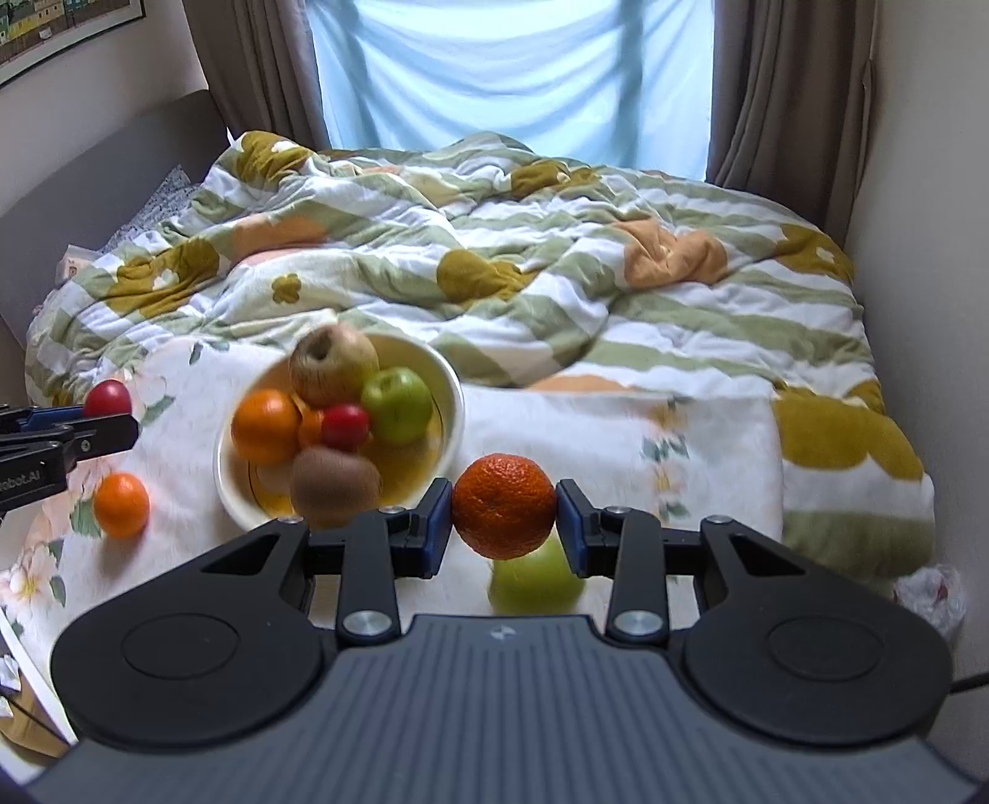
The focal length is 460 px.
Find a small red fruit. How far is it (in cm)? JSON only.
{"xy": [345, 427], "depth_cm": 29.1}
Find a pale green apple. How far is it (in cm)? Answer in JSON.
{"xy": [536, 582], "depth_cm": 22.2}
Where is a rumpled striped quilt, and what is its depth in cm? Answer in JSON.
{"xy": [526, 248], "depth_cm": 86.2}
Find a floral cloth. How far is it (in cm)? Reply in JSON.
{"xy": [619, 446], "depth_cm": 33.0}
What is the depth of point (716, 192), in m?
1.009
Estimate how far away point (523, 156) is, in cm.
113.2
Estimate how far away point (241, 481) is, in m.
0.306
